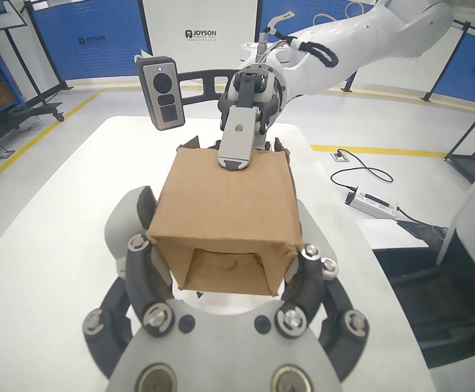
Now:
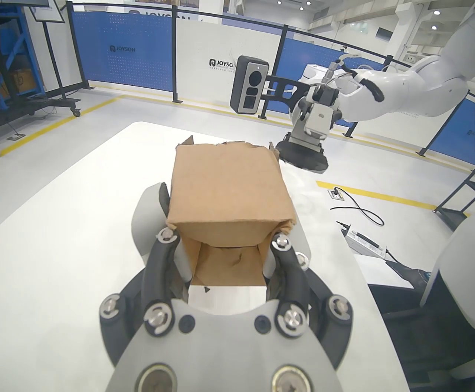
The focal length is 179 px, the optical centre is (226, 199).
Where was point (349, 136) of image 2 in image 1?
[348, 90]
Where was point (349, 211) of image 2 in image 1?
[355, 172]
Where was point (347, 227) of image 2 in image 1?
[354, 189]
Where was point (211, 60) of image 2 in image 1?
[187, 31]
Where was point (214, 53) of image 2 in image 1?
[188, 23]
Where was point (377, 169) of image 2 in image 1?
[381, 123]
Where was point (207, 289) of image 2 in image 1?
[200, 294]
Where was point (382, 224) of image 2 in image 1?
[391, 180]
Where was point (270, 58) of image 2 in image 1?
[251, 18]
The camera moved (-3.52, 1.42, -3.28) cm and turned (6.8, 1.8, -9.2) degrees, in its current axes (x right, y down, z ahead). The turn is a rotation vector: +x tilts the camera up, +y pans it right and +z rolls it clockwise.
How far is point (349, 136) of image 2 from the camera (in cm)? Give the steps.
Same point in image 1: (348, 90)
Lens distortion: too large to triangulate
Depth: about 292.9 cm
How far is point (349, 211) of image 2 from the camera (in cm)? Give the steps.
Same point in image 1: (355, 172)
Lens distortion: small
With the camera's turn undone = (355, 172) rotated by (-6.8, -1.8, 9.2) degrees = (347, 214)
Parallax in y = 214 - 211 = 3 px, too small to triangulate
Depth: about 143.6 cm
